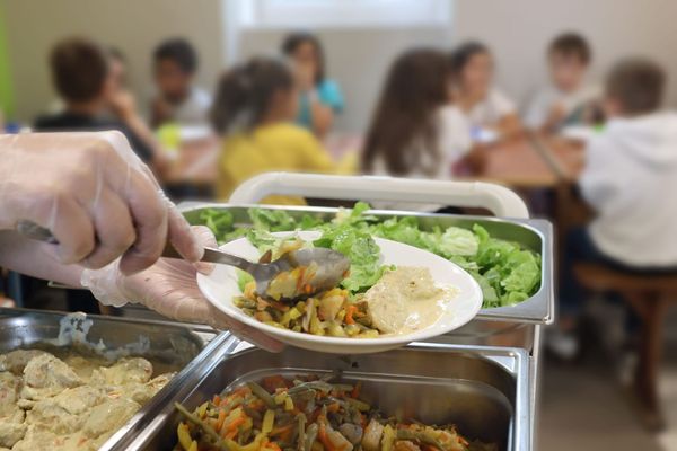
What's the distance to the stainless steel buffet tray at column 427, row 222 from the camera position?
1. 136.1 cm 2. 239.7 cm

1. 136.1 cm

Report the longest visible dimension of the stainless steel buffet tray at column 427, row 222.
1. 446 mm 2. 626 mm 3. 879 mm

1. 446 mm

